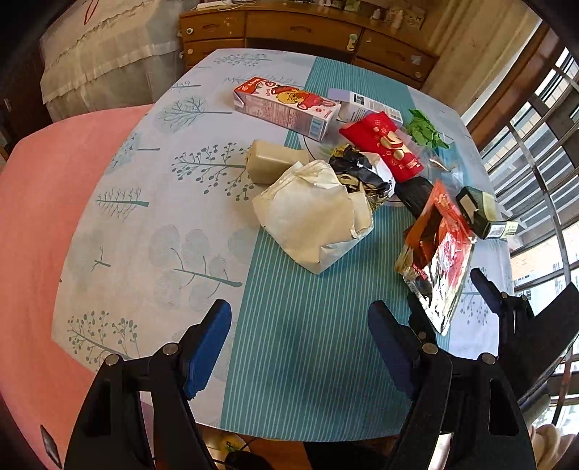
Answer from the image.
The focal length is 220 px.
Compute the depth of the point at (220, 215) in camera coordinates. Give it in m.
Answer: 0.209
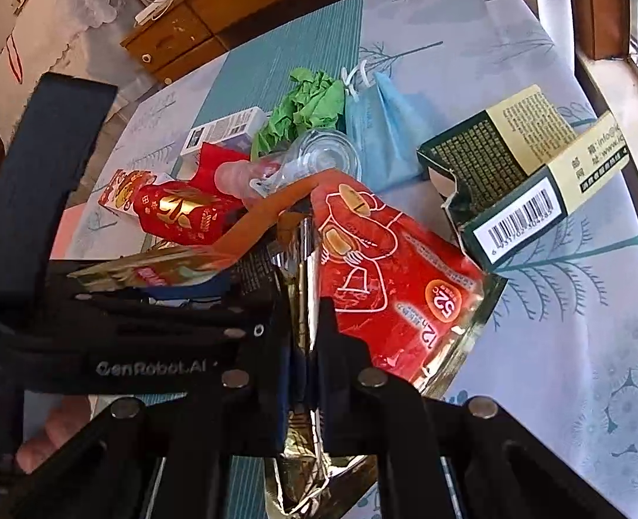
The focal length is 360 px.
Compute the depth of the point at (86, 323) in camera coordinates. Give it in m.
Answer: 0.098
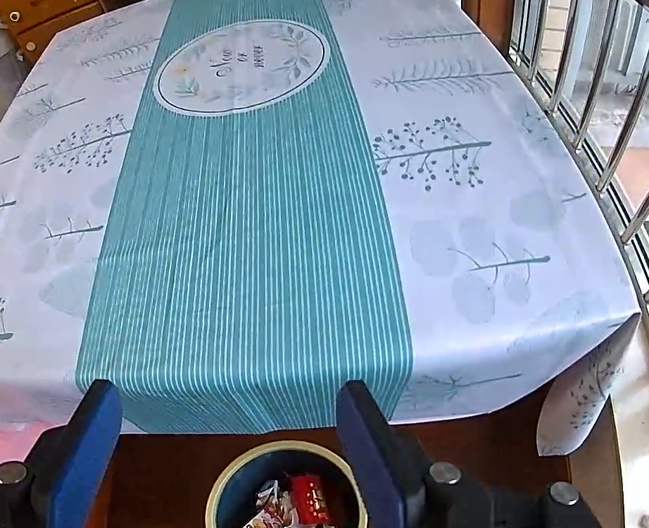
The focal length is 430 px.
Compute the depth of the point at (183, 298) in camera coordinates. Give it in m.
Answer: 0.296
